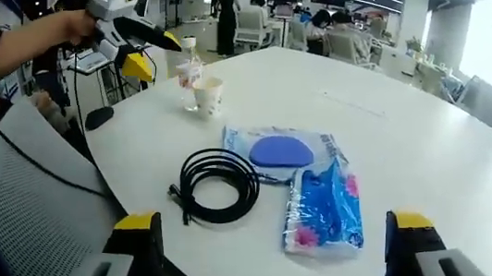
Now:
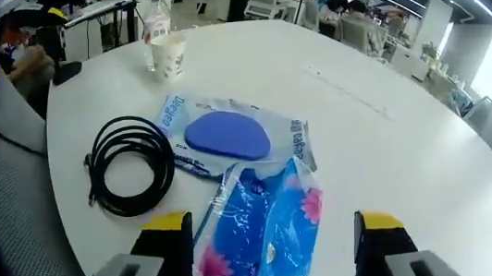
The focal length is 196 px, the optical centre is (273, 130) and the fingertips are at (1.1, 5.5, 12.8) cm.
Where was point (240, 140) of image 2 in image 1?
[291, 154]
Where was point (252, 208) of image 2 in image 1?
[317, 195]
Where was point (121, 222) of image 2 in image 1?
[222, 229]
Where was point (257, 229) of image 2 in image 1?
[325, 206]
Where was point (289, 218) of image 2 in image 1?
[342, 197]
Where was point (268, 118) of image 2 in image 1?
[304, 135]
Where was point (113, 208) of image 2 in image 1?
[209, 221]
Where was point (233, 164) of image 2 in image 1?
[295, 170]
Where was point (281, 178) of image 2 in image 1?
[332, 171]
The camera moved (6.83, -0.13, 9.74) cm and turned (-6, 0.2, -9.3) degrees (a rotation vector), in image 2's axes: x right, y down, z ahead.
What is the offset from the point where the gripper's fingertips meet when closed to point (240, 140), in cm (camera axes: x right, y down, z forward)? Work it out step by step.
Same point in image 1: (291, 154)
Lens distortion: small
Corrected for the turn = (291, 154) rotated by (6, -0.2, 9.3) degrees = (288, 136)
Parallax in x = 288 − 240 = 48 px
Pixels from centre = 288 − 273 = 15 px
Depth = (focal length × move right − pixels from centre × move ahead) ÷ parallax = (196 × 6.83 − 15 × 9.74) ÷ 48 = (1338.68 − 146.1) ÷ 48 = 1192.58 ÷ 48 = 24.8 cm
Right of the camera = (x − centre x) × depth ÷ focal length = (240 − 273) × 24.8 ÷ 196 = -4.2 cm
Down from the camera = (y − centre y) × depth ÷ focal length = (140 − 130) × 24.8 ÷ 196 = 1.3 cm
From the fingertips = (right, down, depth) − fingertips = (-4.2, 1.3, 24.8) − (1.1, 5.5, 12.8) = (-5.3, -4.2, 12.0) cm
Would the fingertips close on that exact spot? no
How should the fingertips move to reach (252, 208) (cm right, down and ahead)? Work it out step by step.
Same point in image 1: (317, 195)
Lens distortion: too large to triangulate
Estimated depth ≈ 17.0 cm
Right of the camera ≈ -2.0 cm
Down from the camera ≈ 7.2 cm
From the fingertips = (right, down, depth) − fingertips = (-2.0, 7.2, 17.0) − (1.1, 5.5, 12.8) = (-3.1, 1.7, 4.2) cm
Would the fingertips close on that exact spot? no
